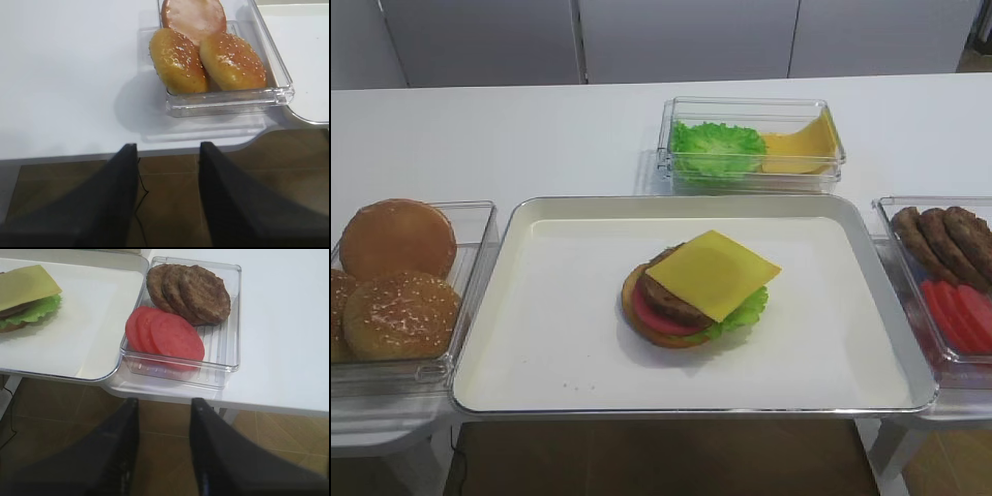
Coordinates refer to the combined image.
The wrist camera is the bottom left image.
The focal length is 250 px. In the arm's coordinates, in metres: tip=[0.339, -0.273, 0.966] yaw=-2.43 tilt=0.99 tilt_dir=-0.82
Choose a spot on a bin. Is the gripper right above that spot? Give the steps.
Bin: pixel (221, 359)
Spot straight below the gripper: (173, 479)
Error right in the image ≈ 0.066 m
Error up in the image ≈ 0.145 m
Image right, in the arm's axes = (cos(yaw), sin(yaw)) = (cos(-2.43), sin(-2.43)) = (-0.757, -0.653)
Image up, in the arm's axes = (-sin(yaw), cos(yaw)) = (0.653, -0.757)
Move = error right · image right + error up · image up = 0.066 · (-0.757, -0.653) + 0.145 · (0.653, -0.757) = (0.045, -0.153) m
Target = tip + move = (0.339, -0.273) + (0.045, -0.153) = (0.384, -0.426) m
Length of the move = √(0.045² + (-0.153)²) = 0.159 m
Lined up (within 0.02 m)? 0.159 ≥ 0.02, so no
